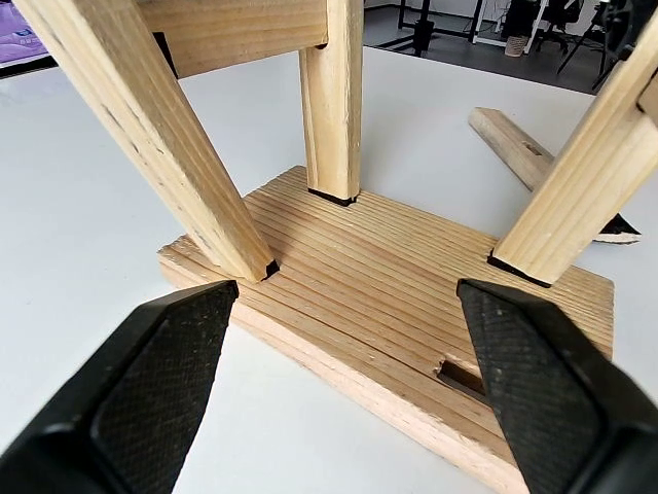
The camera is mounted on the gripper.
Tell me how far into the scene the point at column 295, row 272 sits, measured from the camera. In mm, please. 178
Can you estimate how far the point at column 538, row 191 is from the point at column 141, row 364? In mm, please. 190
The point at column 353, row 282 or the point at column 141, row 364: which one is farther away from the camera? point at column 353, row 282
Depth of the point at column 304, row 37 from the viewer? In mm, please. 159
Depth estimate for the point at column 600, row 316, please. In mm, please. 169
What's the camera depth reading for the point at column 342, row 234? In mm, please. 206
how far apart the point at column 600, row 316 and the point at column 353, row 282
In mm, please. 135
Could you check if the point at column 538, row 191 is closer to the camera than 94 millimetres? No.
